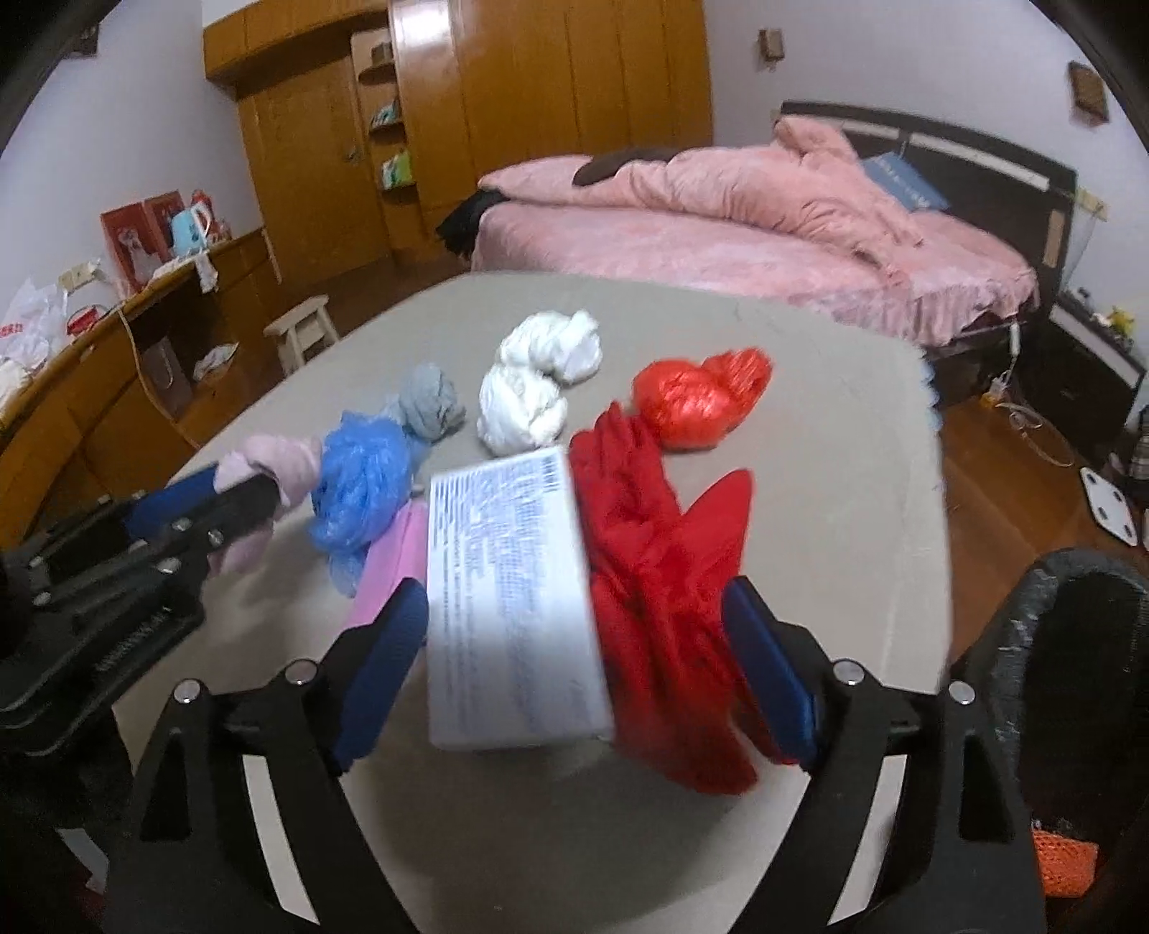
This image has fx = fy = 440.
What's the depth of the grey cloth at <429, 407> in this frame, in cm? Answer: ~24.9 cm.
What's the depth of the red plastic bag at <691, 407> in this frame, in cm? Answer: ~22.5 cm.
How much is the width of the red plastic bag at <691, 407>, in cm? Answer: ~4.5 cm.
